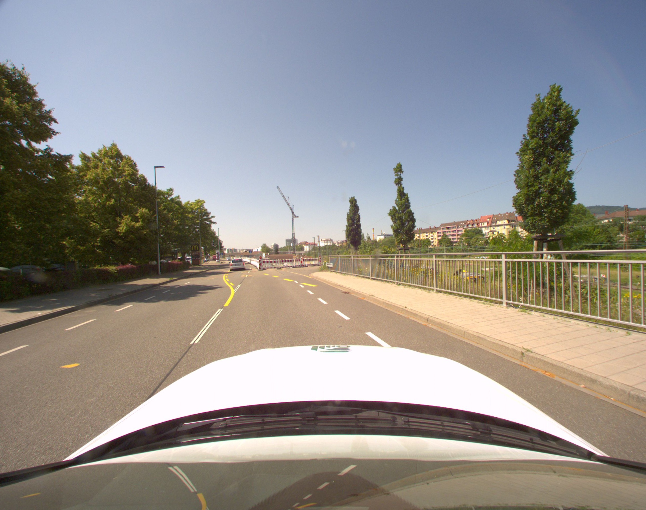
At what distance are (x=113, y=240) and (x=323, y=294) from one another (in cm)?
1941

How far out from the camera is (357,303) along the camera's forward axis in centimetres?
756

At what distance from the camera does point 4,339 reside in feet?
17.3

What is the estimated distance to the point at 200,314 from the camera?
6.62 m

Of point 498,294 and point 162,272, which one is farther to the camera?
point 162,272

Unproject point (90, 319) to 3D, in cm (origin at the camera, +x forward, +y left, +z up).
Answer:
(670, 659, -180)

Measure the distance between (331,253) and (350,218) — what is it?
395 centimetres

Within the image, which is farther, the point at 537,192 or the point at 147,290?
the point at 147,290

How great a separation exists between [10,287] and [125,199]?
1467 centimetres

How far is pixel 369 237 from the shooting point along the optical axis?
1292 inches

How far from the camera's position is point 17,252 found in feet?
31.9

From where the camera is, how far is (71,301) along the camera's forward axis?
8990mm

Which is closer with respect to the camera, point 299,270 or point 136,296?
point 136,296

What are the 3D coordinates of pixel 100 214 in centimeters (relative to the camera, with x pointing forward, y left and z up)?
(1904, 1786, 308)

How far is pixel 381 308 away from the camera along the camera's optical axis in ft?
22.3

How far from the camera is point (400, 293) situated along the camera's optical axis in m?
8.18

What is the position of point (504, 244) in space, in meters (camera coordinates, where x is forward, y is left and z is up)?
(7.37, -5.39, 0.27)

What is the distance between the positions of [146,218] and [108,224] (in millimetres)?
2478

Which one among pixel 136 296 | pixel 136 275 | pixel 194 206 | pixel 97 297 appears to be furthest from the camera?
pixel 194 206

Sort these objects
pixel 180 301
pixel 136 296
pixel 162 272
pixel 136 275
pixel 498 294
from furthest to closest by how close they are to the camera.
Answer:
pixel 162 272, pixel 136 275, pixel 136 296, pixel 180 301, pixel 498 294

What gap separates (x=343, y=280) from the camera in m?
12.8

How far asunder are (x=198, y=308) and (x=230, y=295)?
2.03 metres

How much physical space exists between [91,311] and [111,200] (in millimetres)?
16478
